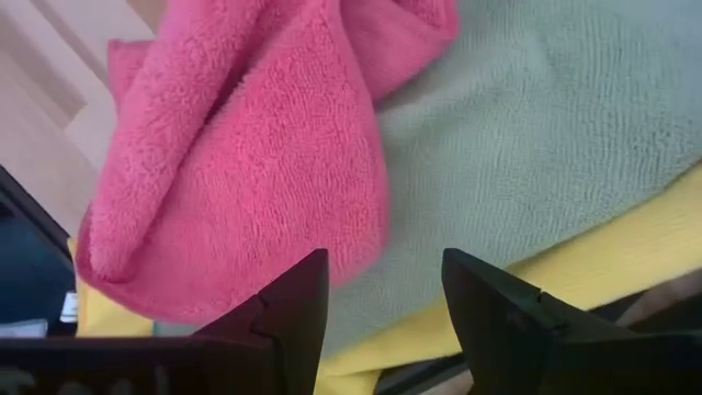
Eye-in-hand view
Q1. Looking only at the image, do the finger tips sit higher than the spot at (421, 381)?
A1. Yes.

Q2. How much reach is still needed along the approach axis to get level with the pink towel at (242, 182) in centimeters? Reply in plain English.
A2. Approx. 4.8 centimetres.

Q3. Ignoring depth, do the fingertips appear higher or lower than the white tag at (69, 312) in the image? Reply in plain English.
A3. In the image, the fingertips appear higher than the white tag at (69, 312).

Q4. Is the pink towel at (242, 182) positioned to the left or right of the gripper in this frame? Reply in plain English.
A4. Left, I think.

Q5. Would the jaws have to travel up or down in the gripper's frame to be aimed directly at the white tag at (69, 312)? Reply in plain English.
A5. The gripper should go down.

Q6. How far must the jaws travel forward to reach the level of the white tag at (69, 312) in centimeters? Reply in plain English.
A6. 9.5 centimetres in the pointing direction.

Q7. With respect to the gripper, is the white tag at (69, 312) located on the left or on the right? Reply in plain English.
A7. Left!

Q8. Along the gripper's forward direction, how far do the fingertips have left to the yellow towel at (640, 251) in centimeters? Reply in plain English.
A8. 1.8 centimetres from the fingertips.

